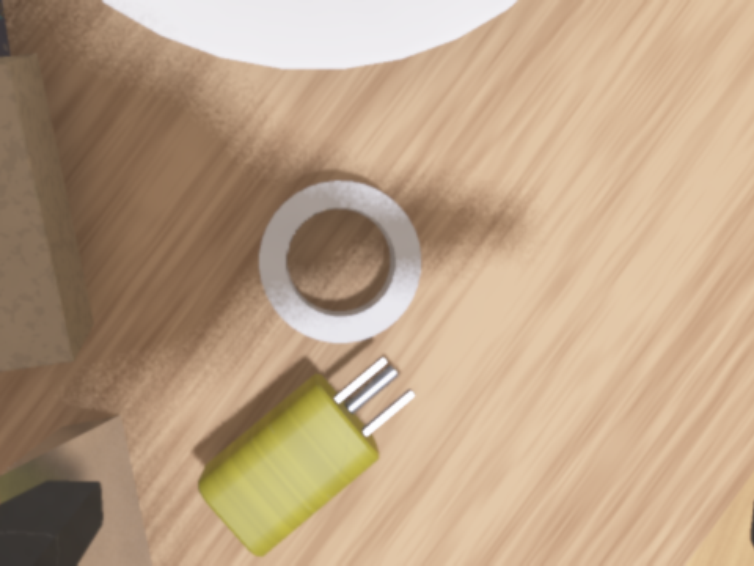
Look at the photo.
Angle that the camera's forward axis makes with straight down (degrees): 5 degrees
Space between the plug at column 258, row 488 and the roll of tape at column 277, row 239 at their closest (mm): 6 mm
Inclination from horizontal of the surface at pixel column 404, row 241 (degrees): 0 degrees
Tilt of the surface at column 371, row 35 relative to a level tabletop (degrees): 28 degrees
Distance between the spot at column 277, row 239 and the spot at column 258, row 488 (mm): 70 mm
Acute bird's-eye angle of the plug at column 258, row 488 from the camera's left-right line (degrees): 40 degrees
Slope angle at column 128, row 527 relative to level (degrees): 74 degrees
